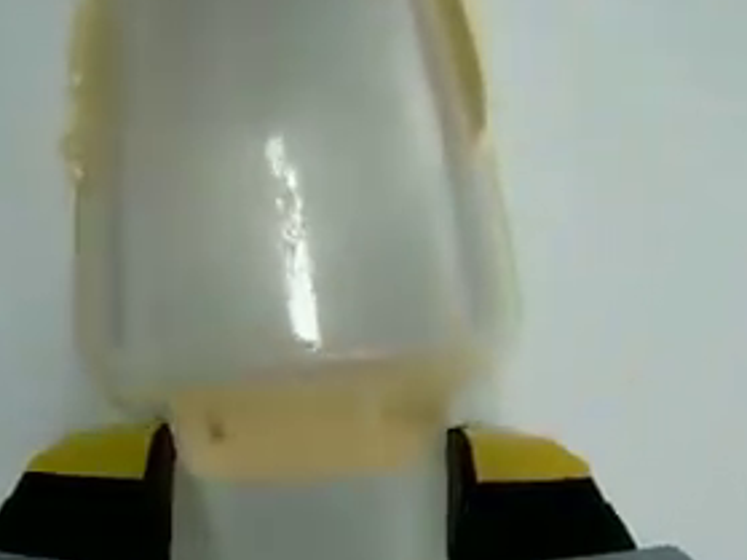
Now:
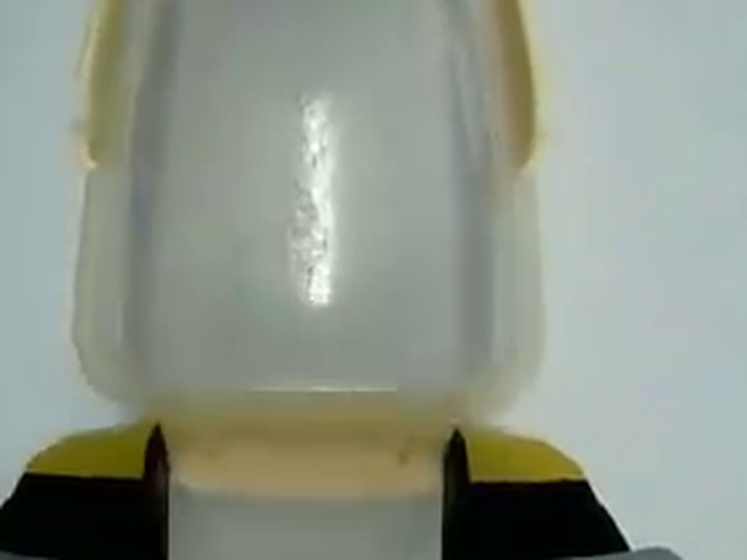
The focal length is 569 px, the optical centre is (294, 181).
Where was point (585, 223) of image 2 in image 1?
[560, 166]
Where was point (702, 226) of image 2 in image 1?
[680, 151]
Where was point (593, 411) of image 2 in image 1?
[611, 360]
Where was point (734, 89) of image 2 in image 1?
[682, 16]
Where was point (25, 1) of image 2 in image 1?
out of view
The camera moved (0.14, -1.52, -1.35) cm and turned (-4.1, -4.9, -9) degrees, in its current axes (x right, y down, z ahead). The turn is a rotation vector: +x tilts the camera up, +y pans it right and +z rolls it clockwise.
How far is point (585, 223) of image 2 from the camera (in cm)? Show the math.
Same point in image 1: (560, 166)
Lens distortion: too large to triangulate
Depth by eye ≈ 16.4 cm
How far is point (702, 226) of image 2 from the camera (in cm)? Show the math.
Same point in image 1: (680, 151)
Lens distortion: too large to triangulate
Depth by eye ≈ 16.2 cm
